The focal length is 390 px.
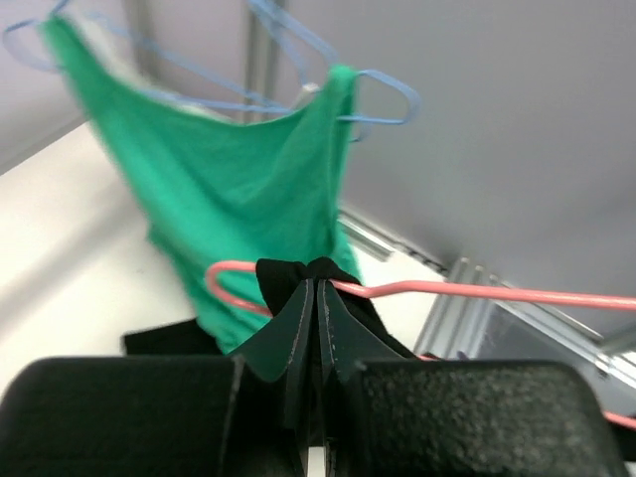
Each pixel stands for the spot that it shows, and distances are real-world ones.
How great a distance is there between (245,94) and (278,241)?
0.739ft

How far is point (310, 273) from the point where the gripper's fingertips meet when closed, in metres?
0.011

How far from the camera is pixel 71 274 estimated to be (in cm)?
56.0

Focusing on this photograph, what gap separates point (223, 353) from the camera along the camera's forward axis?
52.1 cm

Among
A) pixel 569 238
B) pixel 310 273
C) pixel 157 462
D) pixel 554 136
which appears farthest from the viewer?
pixel 569 238

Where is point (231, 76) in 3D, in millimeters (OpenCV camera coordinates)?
(-164, -311, 714)

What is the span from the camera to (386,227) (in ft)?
2.302

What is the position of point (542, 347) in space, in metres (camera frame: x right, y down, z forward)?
(0.380, 0.175, 0.660)

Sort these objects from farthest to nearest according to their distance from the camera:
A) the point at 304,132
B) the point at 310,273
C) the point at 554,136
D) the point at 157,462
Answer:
the point at 554,136 > the point at 304,132 > the point at 310,273 > the point at 157,462

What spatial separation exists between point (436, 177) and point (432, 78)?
6.43 inches

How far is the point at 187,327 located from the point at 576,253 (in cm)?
58.6

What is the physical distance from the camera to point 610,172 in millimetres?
472

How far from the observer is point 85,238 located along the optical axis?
593mm

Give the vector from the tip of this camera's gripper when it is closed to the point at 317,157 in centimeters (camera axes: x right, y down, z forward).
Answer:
(-0.1, -10.1, 22.4)

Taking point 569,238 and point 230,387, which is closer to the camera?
point 230,387

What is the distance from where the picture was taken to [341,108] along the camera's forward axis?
0.333m

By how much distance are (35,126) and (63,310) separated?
0.340 metres

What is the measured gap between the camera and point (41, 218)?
594 mm

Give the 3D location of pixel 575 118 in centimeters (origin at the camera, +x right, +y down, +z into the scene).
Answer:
(29.6, -14.6, 44.6)

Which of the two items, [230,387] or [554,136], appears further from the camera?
[554,136]

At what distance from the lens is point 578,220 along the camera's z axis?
1.780 ft

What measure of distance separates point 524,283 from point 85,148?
0.809m

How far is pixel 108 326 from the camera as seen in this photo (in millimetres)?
536

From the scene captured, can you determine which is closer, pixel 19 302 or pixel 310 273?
pixel 310 273

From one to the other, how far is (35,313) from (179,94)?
0.520 metres

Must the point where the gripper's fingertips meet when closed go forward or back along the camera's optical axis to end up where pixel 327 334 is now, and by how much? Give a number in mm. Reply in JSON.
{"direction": "back", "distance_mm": 56}

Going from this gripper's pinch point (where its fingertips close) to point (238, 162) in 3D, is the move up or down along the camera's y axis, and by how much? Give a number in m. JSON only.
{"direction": "up", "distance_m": 0.105}
